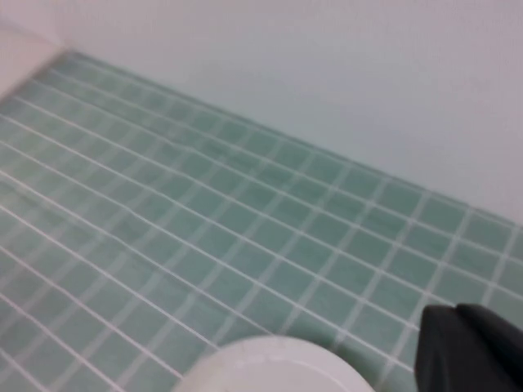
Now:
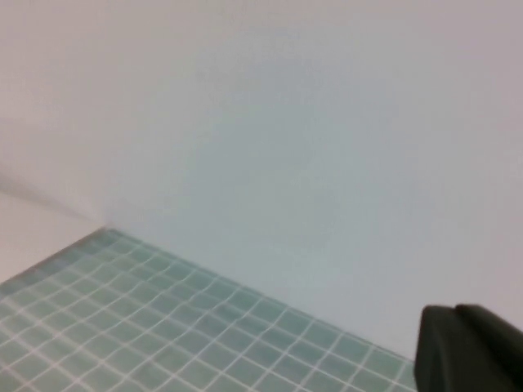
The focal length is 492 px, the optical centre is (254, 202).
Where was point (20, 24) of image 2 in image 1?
out of view
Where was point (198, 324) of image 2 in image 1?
[181, 165]
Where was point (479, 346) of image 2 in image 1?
on the gripper
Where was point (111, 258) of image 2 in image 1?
[77, 89]
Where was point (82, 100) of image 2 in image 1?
out of view
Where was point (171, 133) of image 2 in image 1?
out of view
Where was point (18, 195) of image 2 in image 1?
out of view
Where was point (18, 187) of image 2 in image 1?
out of view
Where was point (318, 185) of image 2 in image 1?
out of view
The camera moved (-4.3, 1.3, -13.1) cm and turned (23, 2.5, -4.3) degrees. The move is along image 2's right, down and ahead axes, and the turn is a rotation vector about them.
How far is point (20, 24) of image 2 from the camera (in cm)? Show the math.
In image 1: out of view, so can't triangulate
Depth by eye: about 80.1 cm
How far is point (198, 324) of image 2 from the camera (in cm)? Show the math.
In image 1: (181, 165)
Lens distortion: small
With the camera's turn undone = (181, 165) rotated by (-23, -2.5, 4.3) degrees = (150, 362)
Disparity in x = 150 - 198 = -48 px
Pixels from centre = 150 - 254 = -104 px
Depth = (focal length * move right - pixels from centre * move ahead) / disparity = (492 * (-4.3) - (-104) * (-13.1)) / (-48) = (-2115.6 - 1362.4) / (-48) = -3478 / (-48) = 72.5 cm
